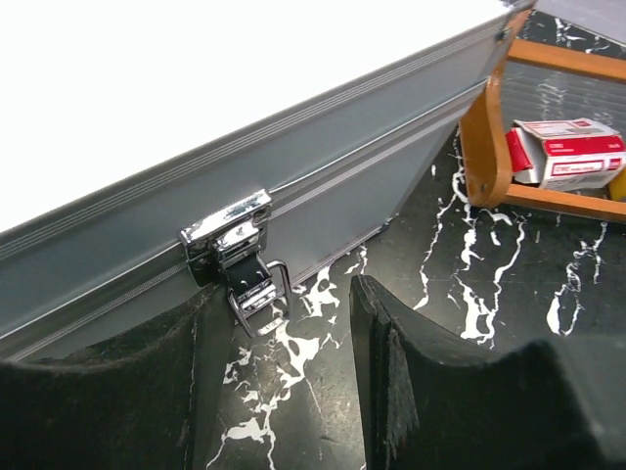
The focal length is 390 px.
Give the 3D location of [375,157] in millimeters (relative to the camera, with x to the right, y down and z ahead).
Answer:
(25, -33, 158)

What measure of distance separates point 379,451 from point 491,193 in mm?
217

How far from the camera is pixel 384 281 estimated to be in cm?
25.1

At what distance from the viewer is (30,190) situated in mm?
75

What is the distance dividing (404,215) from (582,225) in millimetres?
146

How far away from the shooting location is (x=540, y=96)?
0.353 metres

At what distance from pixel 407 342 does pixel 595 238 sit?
29.2 centimetres

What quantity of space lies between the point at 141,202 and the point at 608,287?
12.46 inches

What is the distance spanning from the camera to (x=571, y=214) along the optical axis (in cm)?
28.9

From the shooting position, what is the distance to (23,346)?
0.347 ft

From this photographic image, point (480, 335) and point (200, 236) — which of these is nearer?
point (200, 236)

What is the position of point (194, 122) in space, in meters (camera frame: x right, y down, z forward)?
(-0.028, -0.027, 0.089)

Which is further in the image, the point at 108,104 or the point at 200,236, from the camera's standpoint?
the point at 200,236

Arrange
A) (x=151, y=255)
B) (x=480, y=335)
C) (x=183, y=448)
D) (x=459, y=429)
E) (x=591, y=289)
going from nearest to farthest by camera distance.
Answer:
1. (x=459, y=429)
2. (x=183, y=448)
3. (x=151, y=255)
4. (x=480, y=335)
5. (x=591, y=289)

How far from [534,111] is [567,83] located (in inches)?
2.30

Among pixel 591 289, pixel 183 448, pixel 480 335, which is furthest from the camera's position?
pixel 591 289

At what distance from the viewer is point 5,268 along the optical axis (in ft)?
0.260

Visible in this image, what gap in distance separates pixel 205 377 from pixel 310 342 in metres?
0.129

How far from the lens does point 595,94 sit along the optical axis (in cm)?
36.3

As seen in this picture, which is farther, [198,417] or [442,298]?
[442,298]

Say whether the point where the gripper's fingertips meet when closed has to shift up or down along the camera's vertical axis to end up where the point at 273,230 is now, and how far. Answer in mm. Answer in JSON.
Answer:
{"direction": "up", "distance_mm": 20}

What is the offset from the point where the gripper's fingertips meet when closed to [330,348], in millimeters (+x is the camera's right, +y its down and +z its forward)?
(18, 48, 77)

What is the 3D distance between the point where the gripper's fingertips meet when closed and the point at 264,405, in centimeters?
9.5

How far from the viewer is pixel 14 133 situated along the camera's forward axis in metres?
0.078

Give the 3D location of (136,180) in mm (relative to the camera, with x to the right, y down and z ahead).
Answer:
(-38, -12, 82)

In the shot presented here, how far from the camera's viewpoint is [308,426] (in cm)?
20.6

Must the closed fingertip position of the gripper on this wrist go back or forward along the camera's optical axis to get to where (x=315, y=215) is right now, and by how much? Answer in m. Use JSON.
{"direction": "forward", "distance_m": 0.019}
